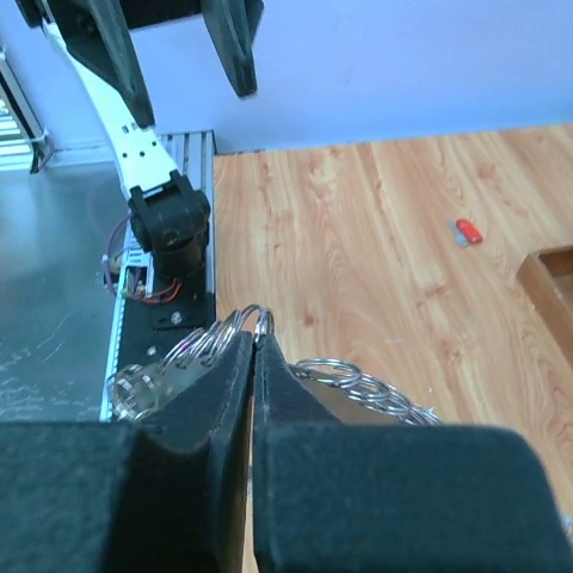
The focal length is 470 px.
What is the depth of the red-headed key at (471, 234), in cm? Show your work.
Physical size ≈ 4.4 cm
Opposite edges: (460, 219), (478, 243)
Size in pixels = sqrt((478 - 460)^2 + (243 - 219)^2) = 30 px
Depth = focal length * physical size / size in pixels = 470 * 4.4 / 30 = 68.9 cm
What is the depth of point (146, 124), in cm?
14.9
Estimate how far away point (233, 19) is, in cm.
13.6
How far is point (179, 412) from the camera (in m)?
0.084
